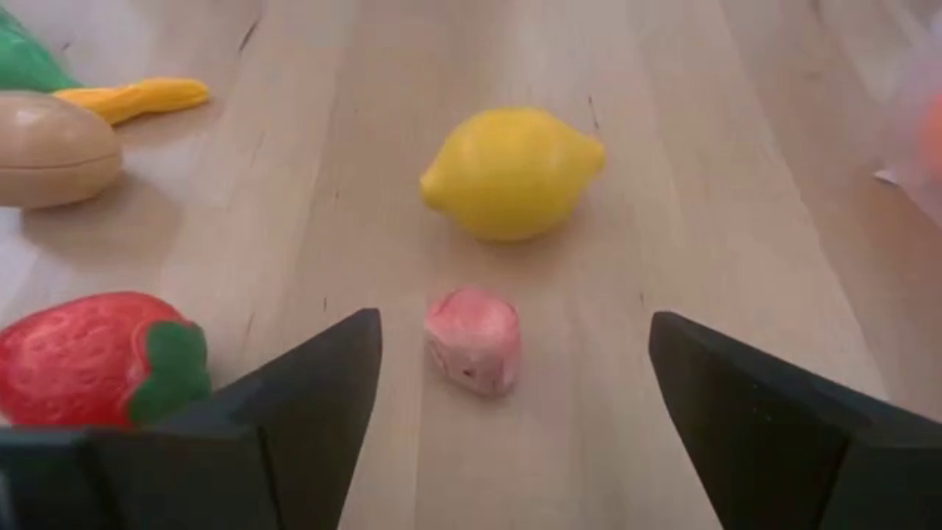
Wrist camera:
how to center the jaws on the red strawberry @ [103, 355]? left or right, up or down, how much
In inches, please.
3.8 in left; 0.1 in down
How far away does the red strawberry @ [103, 355] sit from the point where this was shot? In inches, please.
around 4.3 in
gripper pushed 3 in where it points... still short of the yellow lemon? Return a boolean.
false
Please tell me how far I should go up or down in the end effector's frame to center on the yellow lemon. In inches, please.
1.1 in up
